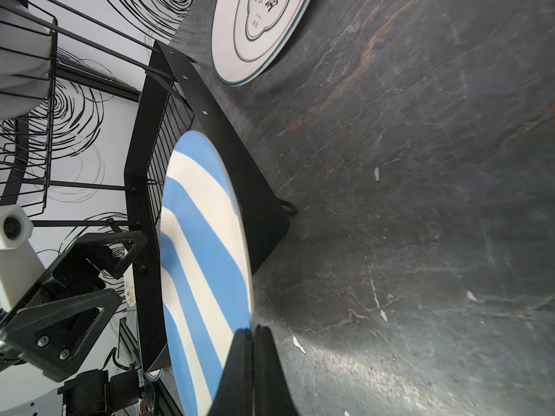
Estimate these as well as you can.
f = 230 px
<question>Taking pixel <438, 295> as the reference, how far behind it is pixel <164, 17> in depth?
(A) 387 mm
(B) 176 mm</question>
<answer>A</answer>
<question>How long would a straight line from pixel <396, 105> to pixel <418, 93> be, in millimeters? No need to be exact.</question>
<answer>13 mm</answer>
<question>Next, the distance between pixel <367, 133> and pixel <139, 373>.
(A) 434 mm
(B) 624 mm</question>
<answer>B</answer>
<question>What's the straight distance from pixel <449, 133> over to pixel <164, 17>?
(A) 662 mm
(B) 1244 mm</question>
<answer>A</answer>
<question>Estimate how far from the lens pixel <396, 105> is.
(A) 168 mm
(B) 35 mm
(C) 77 mm</question>
<answer>A</answer>
<question>Guess how far pixel <418, 93> is from the lens.
(A) 98 mm
(B) 159 mm</question>
<answer>B</answer>
<question>Which is nearer in depth, pixel <367, 133> or pixel <449, 133>?
(A) pixel <449, 133>
(B) pixel <367, 133></question>
<answer>A</answer>
<question>Find the depth of pixel <139, 373>.
(A) 4124 mm
(B) 486 mm
(C) 2023 mm
(D) 992 mm</question>
<answer>B</answer>
